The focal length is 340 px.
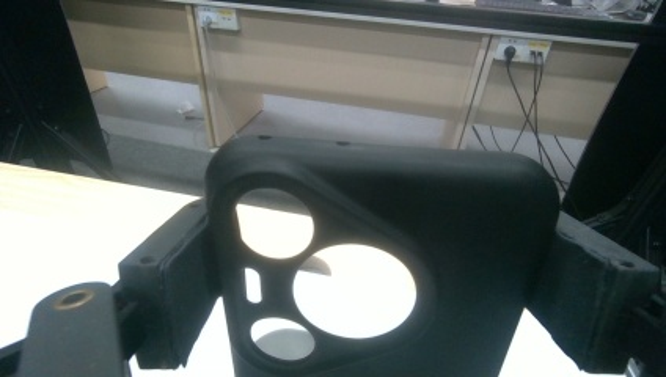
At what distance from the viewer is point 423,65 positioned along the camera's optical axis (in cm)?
138.3

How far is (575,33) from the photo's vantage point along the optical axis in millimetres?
877

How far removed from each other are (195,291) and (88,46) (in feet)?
6.67

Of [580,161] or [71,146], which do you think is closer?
[580,161]

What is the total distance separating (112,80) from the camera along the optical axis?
240.6 centimetres

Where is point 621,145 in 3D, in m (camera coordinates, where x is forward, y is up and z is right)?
(0.979, 0.126, 0.833)

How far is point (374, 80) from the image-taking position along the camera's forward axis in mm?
1470

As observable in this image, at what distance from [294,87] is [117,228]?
4.228ft

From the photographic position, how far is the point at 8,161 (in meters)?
1.22

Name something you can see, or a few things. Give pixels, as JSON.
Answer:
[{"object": "black phone case", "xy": [377, 259]}]

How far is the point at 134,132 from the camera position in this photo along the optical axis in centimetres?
190.4

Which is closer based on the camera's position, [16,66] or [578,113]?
[16,66]

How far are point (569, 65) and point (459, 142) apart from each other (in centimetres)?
47.5

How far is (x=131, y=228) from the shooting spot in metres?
0.36

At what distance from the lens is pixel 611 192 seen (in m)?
1.05

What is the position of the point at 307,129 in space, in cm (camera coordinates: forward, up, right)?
(203.5, 35.2, -15.4)

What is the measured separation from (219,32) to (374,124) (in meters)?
1.06

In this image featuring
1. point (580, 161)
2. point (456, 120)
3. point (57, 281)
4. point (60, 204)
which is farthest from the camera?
point (456, 120)
